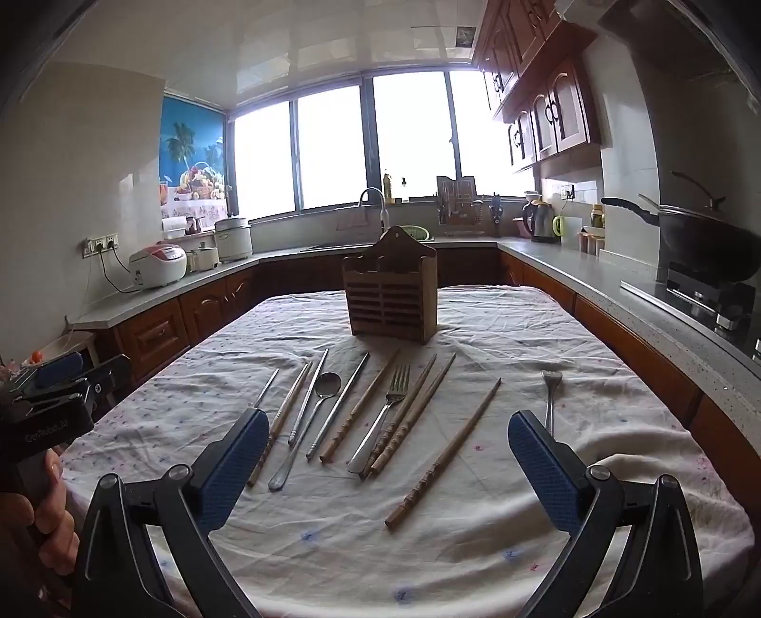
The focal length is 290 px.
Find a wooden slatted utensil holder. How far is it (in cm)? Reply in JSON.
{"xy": [389, 284], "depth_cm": 46.5}
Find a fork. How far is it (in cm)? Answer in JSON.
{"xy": [397, 389], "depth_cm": 35.2}
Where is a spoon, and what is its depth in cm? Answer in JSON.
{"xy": [328, 382], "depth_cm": 35.4}
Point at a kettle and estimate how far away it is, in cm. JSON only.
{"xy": [537, 213], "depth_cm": 142.5}
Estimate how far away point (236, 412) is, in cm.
31.6
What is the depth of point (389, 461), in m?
0.242
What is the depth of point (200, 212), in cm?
190.9
